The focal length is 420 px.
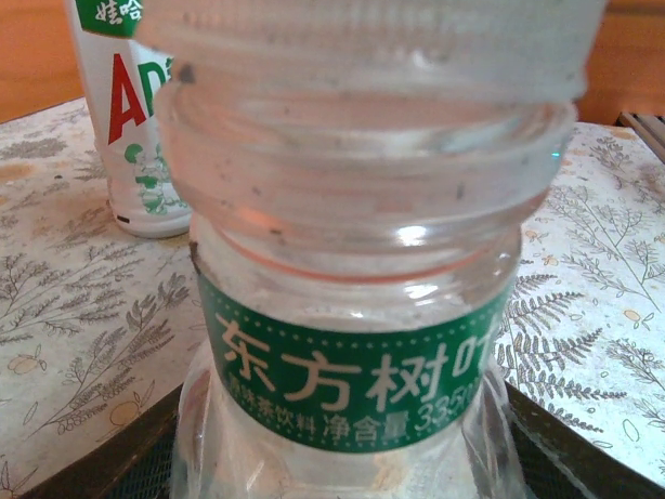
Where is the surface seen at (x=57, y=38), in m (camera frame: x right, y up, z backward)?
(-0.377, 0.290, -0.576)

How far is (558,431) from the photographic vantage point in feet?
0.23

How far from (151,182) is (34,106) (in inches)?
17.21

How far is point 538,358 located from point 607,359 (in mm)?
34

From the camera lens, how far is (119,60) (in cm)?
22.5

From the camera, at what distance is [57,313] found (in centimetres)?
22.7

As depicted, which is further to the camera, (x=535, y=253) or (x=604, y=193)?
(x=604, y=193)

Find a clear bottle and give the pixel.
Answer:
(352, 345)

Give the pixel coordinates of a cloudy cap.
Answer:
[368,42]

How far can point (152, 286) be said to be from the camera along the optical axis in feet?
0.81

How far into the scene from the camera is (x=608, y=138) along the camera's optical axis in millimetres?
482

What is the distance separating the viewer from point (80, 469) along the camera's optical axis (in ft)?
0.20

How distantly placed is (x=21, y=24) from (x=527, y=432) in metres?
0.70

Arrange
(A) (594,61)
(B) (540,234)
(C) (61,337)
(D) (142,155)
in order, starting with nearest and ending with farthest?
1. (C) (61,337)
2. (D) (142,155)
3. (B) (540,234)
4. (A) (594,61)

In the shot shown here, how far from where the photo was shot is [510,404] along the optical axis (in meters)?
0.08

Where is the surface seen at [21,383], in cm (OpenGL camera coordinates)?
(-14.0, -6.0, -19.0)

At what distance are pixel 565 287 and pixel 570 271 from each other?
0.77 inches

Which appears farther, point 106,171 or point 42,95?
point 42,95

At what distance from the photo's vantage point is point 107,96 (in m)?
0.23
